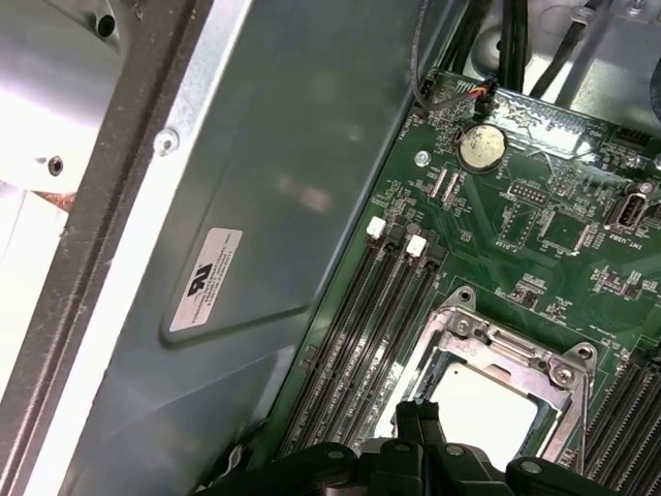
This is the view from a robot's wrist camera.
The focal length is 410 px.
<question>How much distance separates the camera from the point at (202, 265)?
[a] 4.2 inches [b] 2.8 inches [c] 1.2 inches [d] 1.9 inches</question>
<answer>a</answer>
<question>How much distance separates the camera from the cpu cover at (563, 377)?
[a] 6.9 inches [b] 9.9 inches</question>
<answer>a</answer>
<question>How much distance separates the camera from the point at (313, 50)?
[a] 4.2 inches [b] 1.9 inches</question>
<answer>a</answer>
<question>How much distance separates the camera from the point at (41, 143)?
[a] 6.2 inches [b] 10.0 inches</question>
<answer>b</answer>
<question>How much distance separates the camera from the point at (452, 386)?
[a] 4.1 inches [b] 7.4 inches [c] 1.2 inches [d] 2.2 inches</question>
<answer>b</answer>
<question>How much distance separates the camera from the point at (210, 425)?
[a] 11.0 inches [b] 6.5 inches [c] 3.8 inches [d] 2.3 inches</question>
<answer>b</answer>
